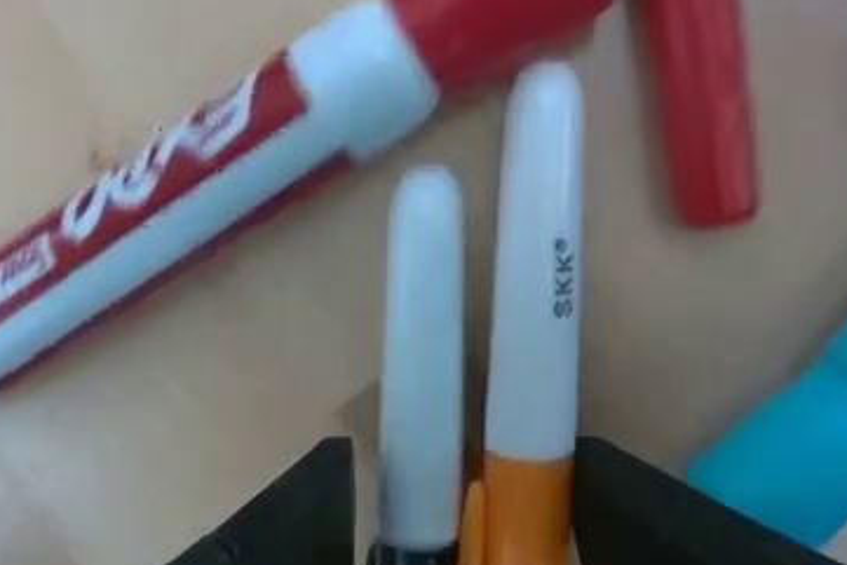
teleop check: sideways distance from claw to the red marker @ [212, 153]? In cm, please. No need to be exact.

left: 3

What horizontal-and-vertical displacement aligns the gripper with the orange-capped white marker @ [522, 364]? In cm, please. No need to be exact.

right: 1 and up: 2

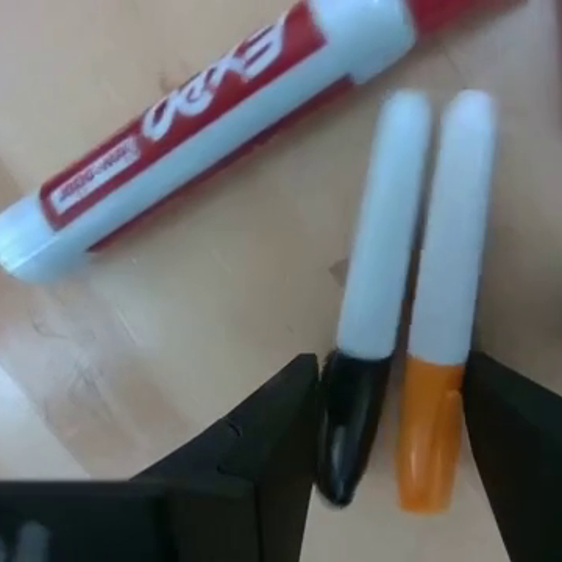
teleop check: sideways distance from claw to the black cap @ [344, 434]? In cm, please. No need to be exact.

left: 1

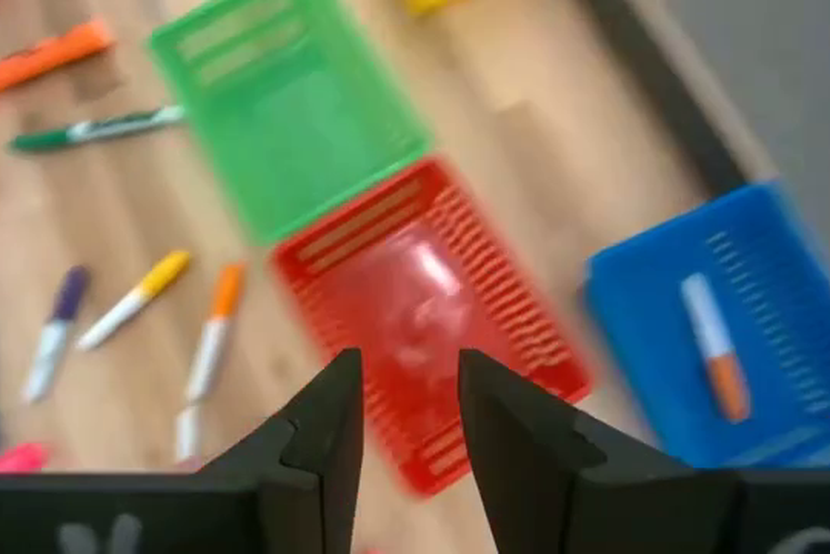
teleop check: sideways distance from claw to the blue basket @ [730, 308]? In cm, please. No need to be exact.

right: 22

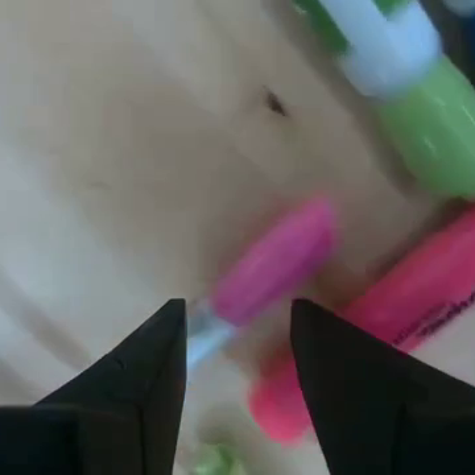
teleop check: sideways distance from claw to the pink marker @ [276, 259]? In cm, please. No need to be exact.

right: 1

